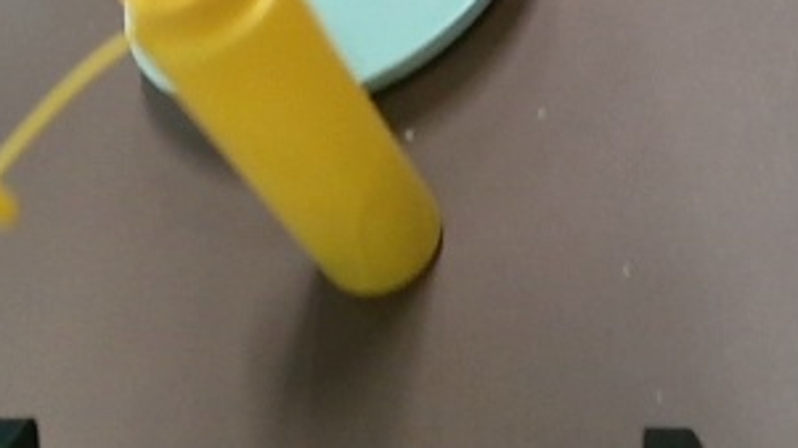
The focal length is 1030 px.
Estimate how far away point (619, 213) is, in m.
0.34
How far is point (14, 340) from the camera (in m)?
0.41
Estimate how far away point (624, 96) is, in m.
0.37
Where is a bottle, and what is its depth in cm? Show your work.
Position in the image: (226, 22)
Edges: (194, 119), (319, 24)
Apparent span = √((319 - 194)² + (119 - 24)²) = 157 px
Real span ≈ 4.2 cm
Depth = focal length × real span / apparent span = 1030 × 4.2 / 157 = 27.6 cm
